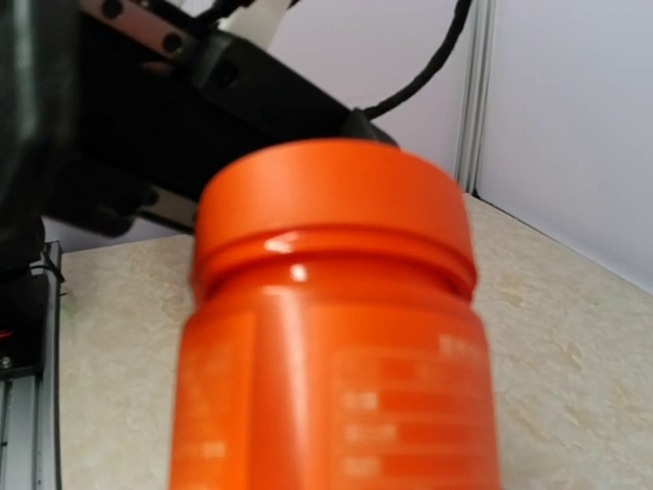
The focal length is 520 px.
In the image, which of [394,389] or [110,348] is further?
[110,348]

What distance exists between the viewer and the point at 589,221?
0.754 m

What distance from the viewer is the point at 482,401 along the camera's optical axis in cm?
6.7

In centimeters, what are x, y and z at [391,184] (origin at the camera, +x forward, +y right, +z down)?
(7.2, 1.0, -0.9)

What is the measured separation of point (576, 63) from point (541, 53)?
0.077 m

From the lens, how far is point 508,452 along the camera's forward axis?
0.395 m

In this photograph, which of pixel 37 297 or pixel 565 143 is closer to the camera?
pixel 37 297

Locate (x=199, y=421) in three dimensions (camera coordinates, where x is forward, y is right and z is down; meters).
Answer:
(0.064, -0.016, 0.023)

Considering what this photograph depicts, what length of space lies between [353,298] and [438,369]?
1.4cm

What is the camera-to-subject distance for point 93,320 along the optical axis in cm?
55.2

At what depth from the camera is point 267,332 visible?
2.46 inches

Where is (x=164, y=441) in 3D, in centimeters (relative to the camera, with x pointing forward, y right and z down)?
(39.9, -12.7, 15.9)

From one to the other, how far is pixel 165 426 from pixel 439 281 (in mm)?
400

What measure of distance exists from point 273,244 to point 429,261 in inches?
0.85

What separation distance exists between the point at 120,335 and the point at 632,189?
0.692 meters

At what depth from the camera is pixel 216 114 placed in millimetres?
148

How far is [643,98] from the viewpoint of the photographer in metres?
0.628

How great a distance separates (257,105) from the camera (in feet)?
0.483

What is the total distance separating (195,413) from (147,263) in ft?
2.123

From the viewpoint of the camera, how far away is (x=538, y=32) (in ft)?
2.552

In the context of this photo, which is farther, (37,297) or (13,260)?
(37,297)

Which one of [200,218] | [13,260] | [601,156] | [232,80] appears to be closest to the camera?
[200,218]

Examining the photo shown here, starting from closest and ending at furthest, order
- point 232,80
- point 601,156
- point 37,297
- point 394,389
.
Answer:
1. point 394,389
2. point 232,80
3. point 37,297
4. point 601,156
